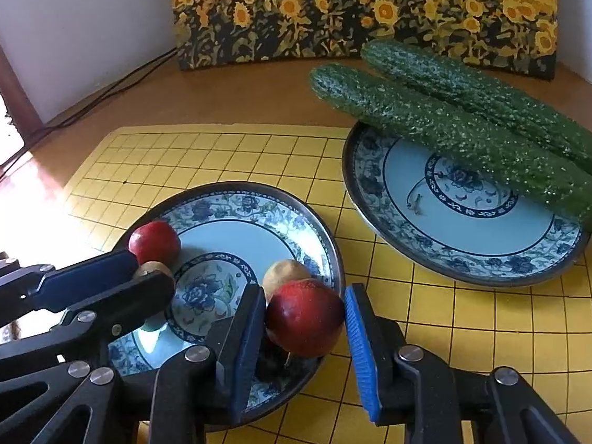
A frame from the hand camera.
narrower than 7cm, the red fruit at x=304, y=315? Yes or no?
yes
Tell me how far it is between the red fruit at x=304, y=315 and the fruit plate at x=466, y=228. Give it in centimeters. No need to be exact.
11cm
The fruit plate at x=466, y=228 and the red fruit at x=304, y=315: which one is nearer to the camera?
the red fruit
